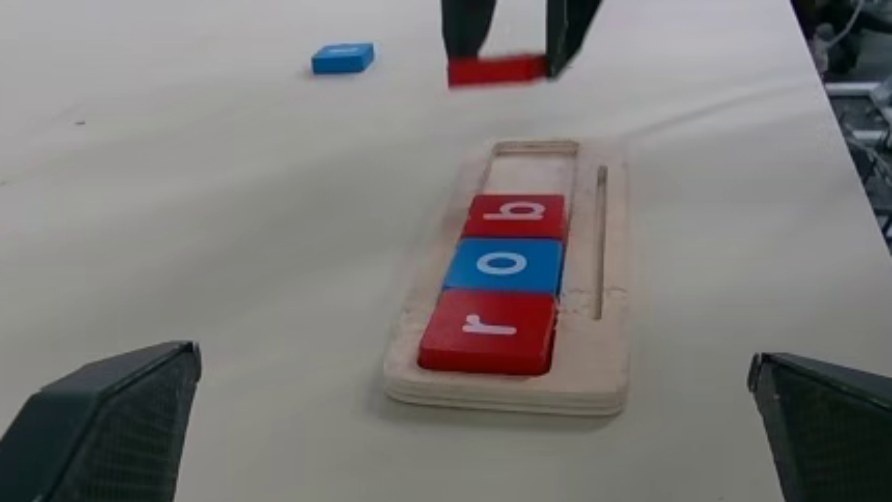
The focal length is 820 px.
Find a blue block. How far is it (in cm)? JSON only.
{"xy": [492, 266], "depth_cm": 23.4}
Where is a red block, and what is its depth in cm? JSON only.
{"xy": [480, 330], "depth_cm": 20.5}
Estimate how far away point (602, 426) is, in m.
0.19
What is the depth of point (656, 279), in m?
0.24
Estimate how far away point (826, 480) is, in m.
0.09
